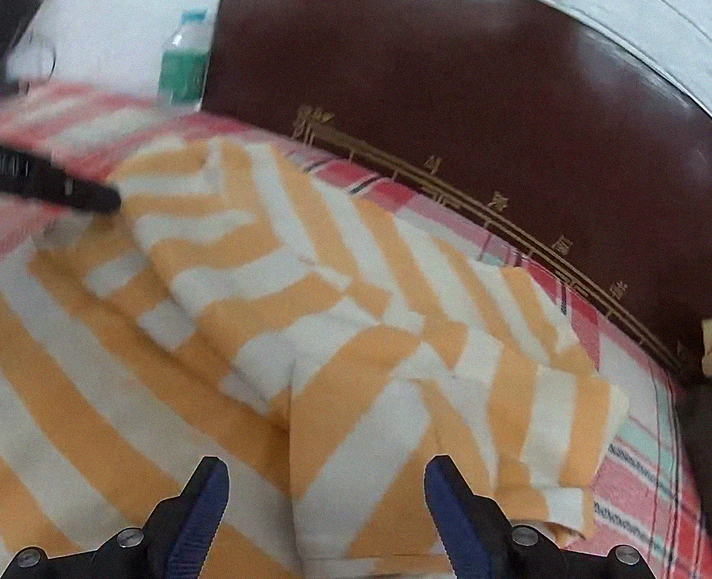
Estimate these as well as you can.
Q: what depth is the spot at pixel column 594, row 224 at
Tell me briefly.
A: 334 mm.
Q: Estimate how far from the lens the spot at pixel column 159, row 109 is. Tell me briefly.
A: Roughly 435 mm.
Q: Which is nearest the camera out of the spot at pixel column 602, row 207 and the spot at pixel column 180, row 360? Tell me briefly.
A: The nearer one is the spot at pixel column 180, row 360.
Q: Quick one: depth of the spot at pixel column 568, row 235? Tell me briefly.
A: 350 mm from the camera.
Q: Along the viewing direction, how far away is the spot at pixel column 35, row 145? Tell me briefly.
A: Around 360 mm.
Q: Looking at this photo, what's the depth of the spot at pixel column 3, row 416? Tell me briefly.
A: Looks like 105 mm.
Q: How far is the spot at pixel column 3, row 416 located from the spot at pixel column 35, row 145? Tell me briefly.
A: It's about 469 mm.
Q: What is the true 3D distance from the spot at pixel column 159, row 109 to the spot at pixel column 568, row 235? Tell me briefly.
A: About 527 mm.
